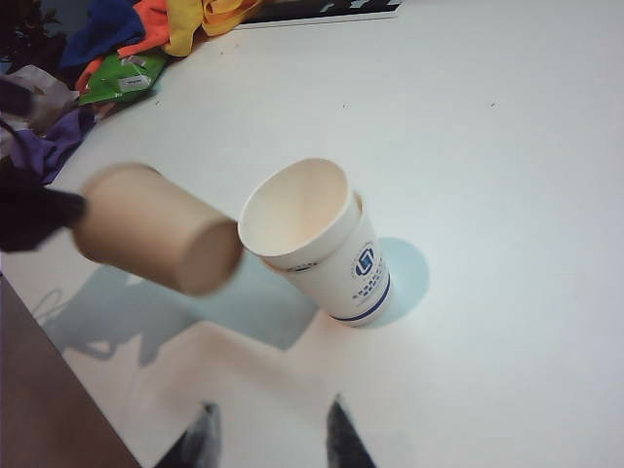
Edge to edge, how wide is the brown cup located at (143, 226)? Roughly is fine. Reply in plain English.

roughly 0.06 m

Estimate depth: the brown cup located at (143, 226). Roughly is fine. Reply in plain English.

Approximately 0.26 m.

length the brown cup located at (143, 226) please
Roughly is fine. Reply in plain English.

About 0.10 m.

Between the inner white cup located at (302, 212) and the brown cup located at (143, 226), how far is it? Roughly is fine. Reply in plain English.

0.10 m or so.

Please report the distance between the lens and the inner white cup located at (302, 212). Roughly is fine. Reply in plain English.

Around 0.29 m.

